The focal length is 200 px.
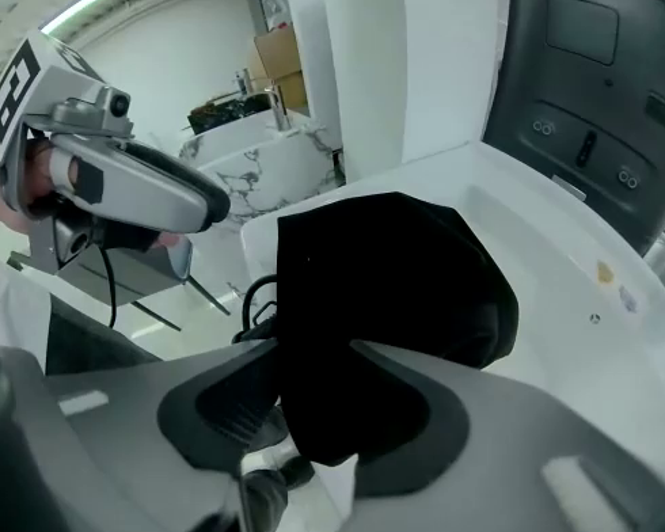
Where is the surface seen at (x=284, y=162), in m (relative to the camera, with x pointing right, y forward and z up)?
(-0.121, 0.473, 0.263)

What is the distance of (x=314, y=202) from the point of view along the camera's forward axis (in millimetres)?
274

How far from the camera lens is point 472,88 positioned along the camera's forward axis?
255mm

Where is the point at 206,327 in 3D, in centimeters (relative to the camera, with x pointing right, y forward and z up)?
(-78.3, 115.4, -40.7)

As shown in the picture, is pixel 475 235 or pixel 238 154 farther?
pixel 238 154

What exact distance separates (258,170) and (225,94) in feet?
5.680

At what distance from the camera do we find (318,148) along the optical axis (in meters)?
0.486

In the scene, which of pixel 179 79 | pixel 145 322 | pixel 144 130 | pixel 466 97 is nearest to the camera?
pixel 466 97

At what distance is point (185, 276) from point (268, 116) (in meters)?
0.730

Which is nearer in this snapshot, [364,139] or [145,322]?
[364,139]

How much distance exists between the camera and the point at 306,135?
44.4 cm

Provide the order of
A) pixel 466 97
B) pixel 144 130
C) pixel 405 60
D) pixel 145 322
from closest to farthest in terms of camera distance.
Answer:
pixel 405 60 → pixel 466 97 → pixel 145 322 → pixel 144 130

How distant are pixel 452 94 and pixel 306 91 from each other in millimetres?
1125

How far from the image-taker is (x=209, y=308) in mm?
1208

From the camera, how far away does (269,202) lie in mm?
539

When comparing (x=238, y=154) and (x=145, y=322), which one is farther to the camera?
(x=145, y=322)

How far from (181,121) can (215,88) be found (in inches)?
30.34

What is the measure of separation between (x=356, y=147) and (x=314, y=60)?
35.72 inches

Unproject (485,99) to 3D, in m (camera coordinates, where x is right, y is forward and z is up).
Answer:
(0.312, 0.282, 0.316)

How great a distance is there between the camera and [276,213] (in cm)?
26.2

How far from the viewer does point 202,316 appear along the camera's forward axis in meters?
1.184

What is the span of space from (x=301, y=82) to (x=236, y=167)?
3.226 feet

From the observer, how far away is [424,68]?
0.669ft
